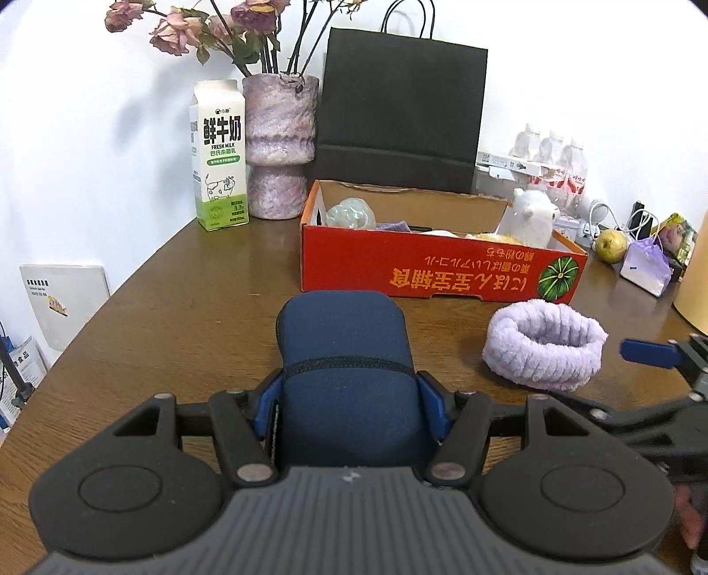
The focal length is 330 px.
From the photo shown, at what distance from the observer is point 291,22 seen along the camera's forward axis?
43.8 cm

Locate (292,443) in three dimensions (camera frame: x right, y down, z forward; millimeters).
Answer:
(-22, 55, 112)

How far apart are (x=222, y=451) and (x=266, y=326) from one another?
0.213 m

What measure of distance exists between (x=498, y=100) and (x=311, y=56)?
0.361 metres

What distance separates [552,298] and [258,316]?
32.6 cm

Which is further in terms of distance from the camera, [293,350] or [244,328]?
[244,328]

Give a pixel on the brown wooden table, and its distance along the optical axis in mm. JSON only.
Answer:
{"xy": [186, 319], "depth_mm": 274}

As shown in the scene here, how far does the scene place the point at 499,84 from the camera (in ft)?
1.641

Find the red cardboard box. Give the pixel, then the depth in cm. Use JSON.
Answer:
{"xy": [443, 270], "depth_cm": 31.4}

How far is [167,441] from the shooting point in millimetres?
67

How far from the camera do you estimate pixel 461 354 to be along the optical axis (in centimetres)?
26.0

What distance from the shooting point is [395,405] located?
0.391ft

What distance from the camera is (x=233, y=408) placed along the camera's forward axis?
0.288ft

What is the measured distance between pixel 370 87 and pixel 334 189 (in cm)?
17.1

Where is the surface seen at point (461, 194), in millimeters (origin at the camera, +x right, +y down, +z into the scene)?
(176, -161, 495)

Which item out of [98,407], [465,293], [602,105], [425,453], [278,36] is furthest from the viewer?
[602,105]

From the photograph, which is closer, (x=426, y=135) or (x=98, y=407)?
(x=98, y=407)

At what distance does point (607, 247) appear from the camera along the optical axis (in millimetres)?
491

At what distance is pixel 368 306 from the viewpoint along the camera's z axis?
169mm
